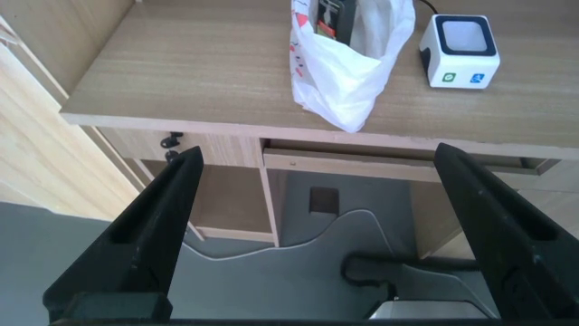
Q1. How far away does the bag at (348, 67) sit from the point where this was shot?
A1. about 0.357 metres

Q2. Which sits closer to the camera, the point at (210, 305) or the point at (290, 42), in this frame?
A2. the point at (290, 42)

Q3. The point at (296, 85) is how far from the camera?
A3. about 0.441 metres

Q4. Of the point at (467, 104) and the point at (331, 189), which one is farther from the camera?
A4. the point at (331, 189)

Q5. The point at (41, 285): more than 2.4 metres from the lens or not?
A5. no

